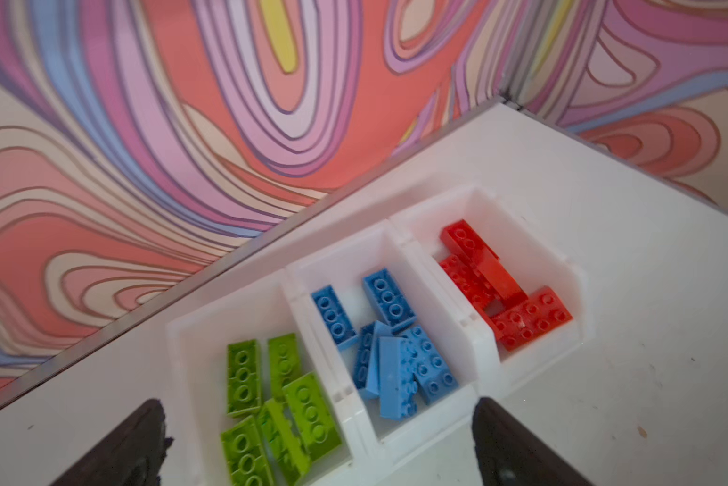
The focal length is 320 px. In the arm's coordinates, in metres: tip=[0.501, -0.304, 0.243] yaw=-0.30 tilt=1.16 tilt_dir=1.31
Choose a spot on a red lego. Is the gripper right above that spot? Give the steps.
Red lego: pixel (527, 321)
Where the gripper would land: (338, 479)
Offset right in the picture ≈ 0.191 m
Offset up in the picture ≈ 0.114 m
Picture right, in the arm's axes = (cos(yaw), sin(yaw)) = (cos(-0.30), sin(-0.30)) = (0.955, -0.296)
Picture up, in the arm's axes = (-sin(yaw), cos(yaw)) = (0.296, 0.955)
Move = offset right × picture right + offset up × picture up = 0.191 × (0.955, -0.296) + 0.114 × (0.296, 0.955) = (0.216, 0.052) m
Goal = tip + move = (0.501, -0.304) + (0.216, 0.052) = (0.717, -0.252) m
Length of the move = √(0.216² + 0.052²) = 0.222 m
Lined up (within 0.02 m)? 0.222 ≥ 0.02, so no
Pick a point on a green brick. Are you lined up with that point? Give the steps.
Green brick: pixel (314, 421)
Where the gripper would land: (338, 479)
Offset right in the picture ≈ -0.021 m
Offset up in the picture ≈ 0.043 m
Picture right, in the arm's axes = (cos(yaw), sin(yaw)) = (cos(-0.30), sin(-0.30)) = (0.955, -0.296)
Picture up, in the arm's axes = (-sin(yaw), cos(yaw)) = (0.296, 0.955)
Move = offset right × picture right + offset up × picture up = -0.021 × (0.955, -0.296) + 0.043 × (0.296, 0.955) = (-0.007, 0.047) m
Goal = tip + move = (0.501, -0.304) + (-0.007, 0.047) = (0.494, -0.257) m
Length of the move = √((-0.007)² + 0.047²) = 0.048 m
Lined up (within 0.02 m)? 0.048 ≥ 0.02, so no
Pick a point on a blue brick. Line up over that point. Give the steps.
Blue brick: pixel (386, 297)
Where the gripper would land: (338, 479)
Offset right in the picture ≈ 0.062 m
Offset up in the picture ≈ 0.157 m
Picture right, in the arm's axes = (cos(yaw), sin(yaw)) = (cos(-0.30), sin(-0.30)) = (0.955, -0.296)
Picture up, in the arm's axes = (-sin(yaw), cos(yaw)) = (0.296, 0.955)
Move = offset right × picture right + offset up × picture up = 0.062 × (0.955, -0.296) + 0.157 × (0.296, 0.955) = (0.106, 0.132) m
Goal = tip + move = (0.501, -0.304) + (0.106, 0.132) = (0.607, -0.172) m
Length of the move = √(0.106² + 0.132²) = 0.169 m
Already lined up (within 0.02 m)? 0.169 ≥ 0.02, so no
